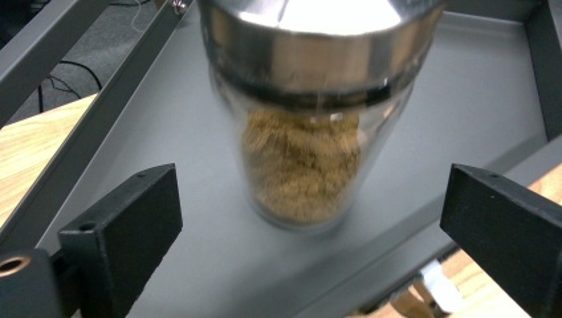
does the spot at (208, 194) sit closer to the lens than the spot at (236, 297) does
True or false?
false
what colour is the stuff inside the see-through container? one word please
brown
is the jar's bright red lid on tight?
the lid is silver, not red
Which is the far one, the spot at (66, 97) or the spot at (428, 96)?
the spot at (66, 97)
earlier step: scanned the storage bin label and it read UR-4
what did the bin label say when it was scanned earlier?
it read UR-4
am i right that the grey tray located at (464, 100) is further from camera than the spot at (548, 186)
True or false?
true
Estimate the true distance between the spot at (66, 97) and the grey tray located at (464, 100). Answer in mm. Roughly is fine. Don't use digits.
one thousand eight hundred seven millimetres
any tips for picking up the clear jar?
grip gently and keep it upright
